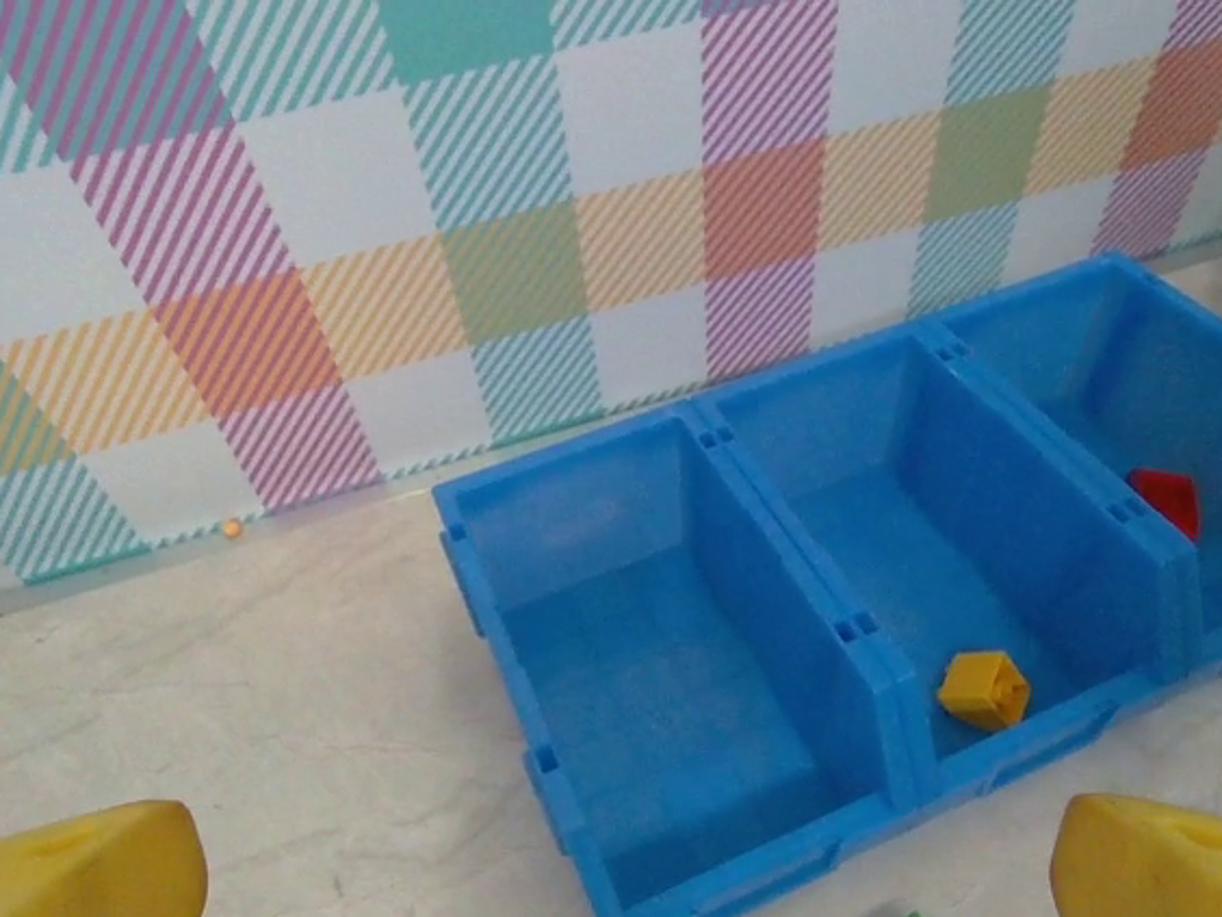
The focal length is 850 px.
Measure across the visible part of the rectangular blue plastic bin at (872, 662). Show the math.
True size ≈ 24.7 cm
Edge pixels: (838, 348), (1000, 782)
Apparent size = sqrt((1000 - 838)^2 + (782 - 348)^2) = 463 px
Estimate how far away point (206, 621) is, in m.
0.549
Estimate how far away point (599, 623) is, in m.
0.518
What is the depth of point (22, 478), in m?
0.539
